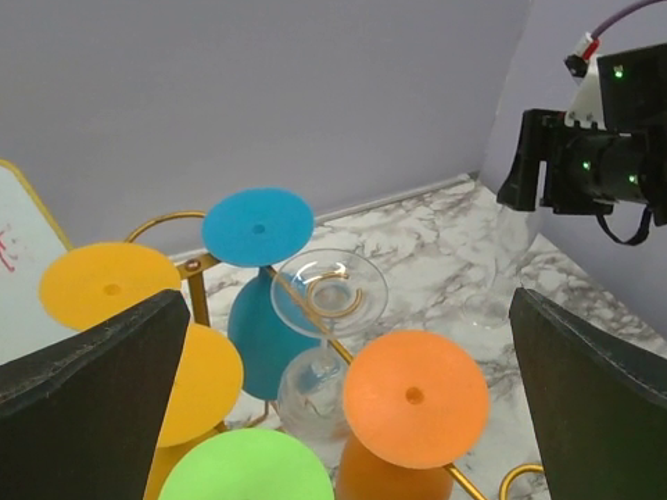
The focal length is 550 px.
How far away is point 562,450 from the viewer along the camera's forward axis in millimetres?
110

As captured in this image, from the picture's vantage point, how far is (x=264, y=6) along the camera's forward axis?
2.135ft

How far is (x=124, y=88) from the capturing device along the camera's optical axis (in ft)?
2.088

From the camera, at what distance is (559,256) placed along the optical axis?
90.6 cm

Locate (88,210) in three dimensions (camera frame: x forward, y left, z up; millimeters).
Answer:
(719, 315, 51)

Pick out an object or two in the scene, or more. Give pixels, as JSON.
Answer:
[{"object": "clear glass", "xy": [327, 293]}]

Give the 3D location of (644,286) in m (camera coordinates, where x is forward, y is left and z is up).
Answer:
(0.830, -0.495, -0.059)

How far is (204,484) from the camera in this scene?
0.246m

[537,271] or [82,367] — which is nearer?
[82,367]

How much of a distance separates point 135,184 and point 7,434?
0.691m

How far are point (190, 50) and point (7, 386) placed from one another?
62.3cm

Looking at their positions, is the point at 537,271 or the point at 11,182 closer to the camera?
the point at 11,182

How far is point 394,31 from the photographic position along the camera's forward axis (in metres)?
0.767

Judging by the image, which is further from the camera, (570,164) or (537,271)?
(537,271)

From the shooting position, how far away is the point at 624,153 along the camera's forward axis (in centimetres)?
41.8

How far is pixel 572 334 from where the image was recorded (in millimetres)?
106

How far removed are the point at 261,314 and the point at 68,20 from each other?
0.386 metres

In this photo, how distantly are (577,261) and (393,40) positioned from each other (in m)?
0.499
